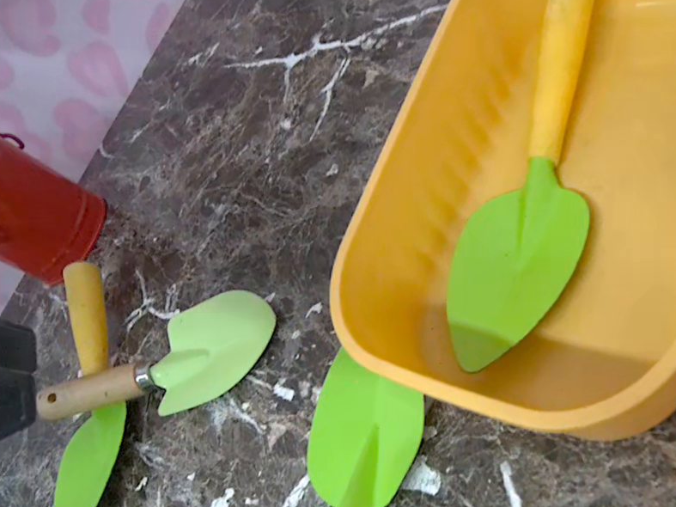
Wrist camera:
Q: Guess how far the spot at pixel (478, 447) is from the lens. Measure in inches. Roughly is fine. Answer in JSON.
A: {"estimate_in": 10}
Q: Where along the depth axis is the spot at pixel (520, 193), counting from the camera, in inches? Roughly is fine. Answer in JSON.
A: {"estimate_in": 12}
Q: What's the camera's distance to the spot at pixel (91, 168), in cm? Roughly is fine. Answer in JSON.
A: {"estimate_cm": 68}
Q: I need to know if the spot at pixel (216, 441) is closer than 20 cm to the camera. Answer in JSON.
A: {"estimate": false}
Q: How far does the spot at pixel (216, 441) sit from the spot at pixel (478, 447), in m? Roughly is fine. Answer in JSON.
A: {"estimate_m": 0.18}
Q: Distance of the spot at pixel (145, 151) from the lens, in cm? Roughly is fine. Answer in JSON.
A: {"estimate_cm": 62}
